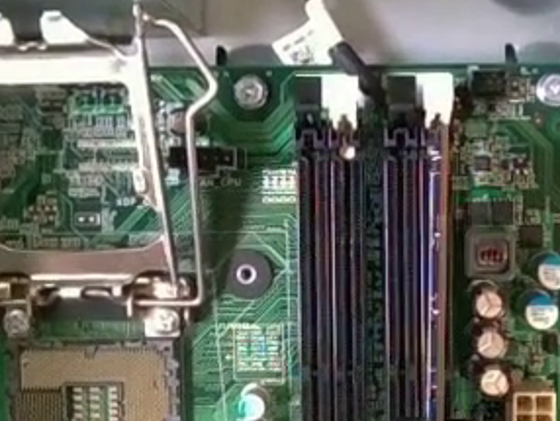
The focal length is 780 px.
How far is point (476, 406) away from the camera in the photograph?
6.95 inches

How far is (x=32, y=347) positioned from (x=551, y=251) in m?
0.127

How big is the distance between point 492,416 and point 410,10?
0.101 meters

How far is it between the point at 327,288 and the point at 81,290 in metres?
0.058

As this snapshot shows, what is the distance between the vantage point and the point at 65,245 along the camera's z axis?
194 millimetres

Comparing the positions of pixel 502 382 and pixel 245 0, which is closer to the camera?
pixel 502 382

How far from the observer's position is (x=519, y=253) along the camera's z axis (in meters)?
0.179

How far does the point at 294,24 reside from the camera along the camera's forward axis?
0.644ft

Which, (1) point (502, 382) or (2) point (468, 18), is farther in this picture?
(2) point (468, 18)

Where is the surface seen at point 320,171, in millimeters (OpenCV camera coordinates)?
(10, -9, 180)

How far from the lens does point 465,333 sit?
6.96 inches

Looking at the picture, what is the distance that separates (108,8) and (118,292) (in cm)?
6.5

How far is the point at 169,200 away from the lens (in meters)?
0.186

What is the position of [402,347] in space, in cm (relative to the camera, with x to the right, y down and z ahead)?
(2.8, 3.1, 17.4)

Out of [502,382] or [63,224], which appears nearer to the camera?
[502,382]

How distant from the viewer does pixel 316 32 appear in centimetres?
18.6

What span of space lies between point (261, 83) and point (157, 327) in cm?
6.4

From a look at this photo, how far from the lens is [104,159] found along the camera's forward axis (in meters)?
0.193

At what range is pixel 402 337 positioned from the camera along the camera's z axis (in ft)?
0.571

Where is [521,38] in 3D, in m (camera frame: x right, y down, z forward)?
(0.061, -0.044, 0.190)

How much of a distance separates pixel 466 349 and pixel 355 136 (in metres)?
0.056
